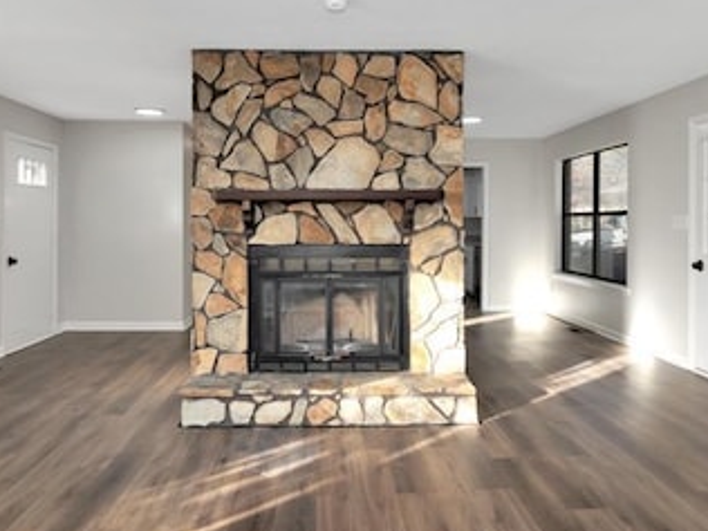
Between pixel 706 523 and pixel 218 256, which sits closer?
pixel 706 523

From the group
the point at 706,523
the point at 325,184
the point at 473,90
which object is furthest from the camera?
the point at 473,90

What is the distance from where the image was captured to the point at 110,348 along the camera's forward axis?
19.3 ft

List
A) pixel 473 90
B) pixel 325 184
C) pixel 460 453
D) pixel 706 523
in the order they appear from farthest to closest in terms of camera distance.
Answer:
pixel 473 90, pixel 325 184, pixel 460 453, pixel 706 523

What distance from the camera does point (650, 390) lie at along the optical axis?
4.47 metres

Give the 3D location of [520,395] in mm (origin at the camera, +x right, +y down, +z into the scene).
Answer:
(1161, 902, 4389)

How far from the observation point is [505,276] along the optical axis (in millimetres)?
8222

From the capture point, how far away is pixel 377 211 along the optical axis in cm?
405

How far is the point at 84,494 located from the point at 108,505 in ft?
0.60

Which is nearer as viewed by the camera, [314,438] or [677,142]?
[314,438]

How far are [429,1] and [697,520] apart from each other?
2598 millimetres

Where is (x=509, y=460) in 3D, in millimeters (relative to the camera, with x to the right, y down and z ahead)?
(788, 985, 3198)

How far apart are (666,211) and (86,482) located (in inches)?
191

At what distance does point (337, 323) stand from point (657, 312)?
10.3 ft

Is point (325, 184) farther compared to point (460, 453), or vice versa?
point (325, 184)

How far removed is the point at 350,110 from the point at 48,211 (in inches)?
153

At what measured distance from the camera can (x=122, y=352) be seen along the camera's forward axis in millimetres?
5688

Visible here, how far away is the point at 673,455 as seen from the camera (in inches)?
128

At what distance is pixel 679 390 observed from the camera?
4472 millimetres

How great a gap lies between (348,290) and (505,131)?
14.1ft

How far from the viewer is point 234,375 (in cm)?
402

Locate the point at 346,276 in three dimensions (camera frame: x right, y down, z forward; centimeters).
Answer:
(-5, 7, 406)

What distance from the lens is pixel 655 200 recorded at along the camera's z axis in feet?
18.2
